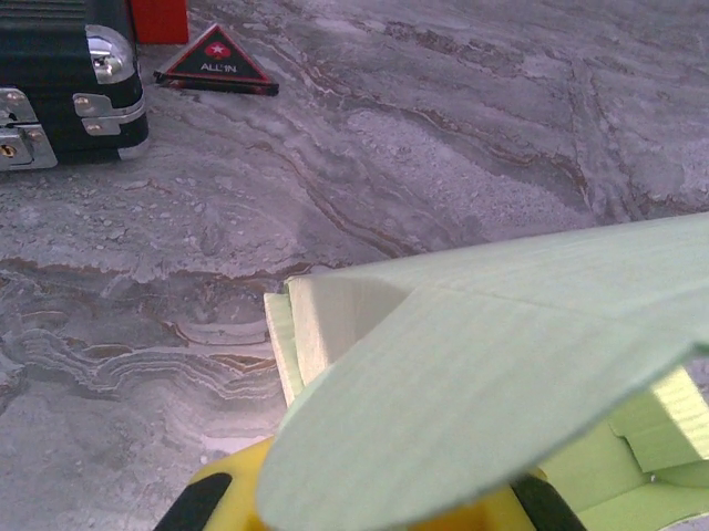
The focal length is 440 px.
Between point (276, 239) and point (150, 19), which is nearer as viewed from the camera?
point (276, 239)

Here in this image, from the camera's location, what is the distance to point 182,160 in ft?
0.738

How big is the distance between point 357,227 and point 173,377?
0.113m

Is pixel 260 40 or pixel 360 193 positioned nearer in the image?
pixel 360 193

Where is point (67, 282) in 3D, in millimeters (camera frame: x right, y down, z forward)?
(-122, 7, 179)

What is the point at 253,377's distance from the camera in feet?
0.581

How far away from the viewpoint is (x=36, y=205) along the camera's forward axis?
193 mm

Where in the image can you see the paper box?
(487, 376)

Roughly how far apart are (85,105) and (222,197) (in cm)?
6.8

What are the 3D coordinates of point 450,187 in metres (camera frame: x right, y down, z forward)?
(0.054, -0.047, 0.261)

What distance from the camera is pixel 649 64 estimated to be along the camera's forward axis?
41.3 cm

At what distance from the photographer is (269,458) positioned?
6.8cm

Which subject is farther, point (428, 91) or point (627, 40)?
point (627, 40)

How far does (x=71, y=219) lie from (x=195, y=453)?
119mm

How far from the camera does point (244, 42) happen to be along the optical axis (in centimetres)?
28.7

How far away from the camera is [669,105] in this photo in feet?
1.248

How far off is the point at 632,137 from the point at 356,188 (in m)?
0.243

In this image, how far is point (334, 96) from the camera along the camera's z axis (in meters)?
0.279
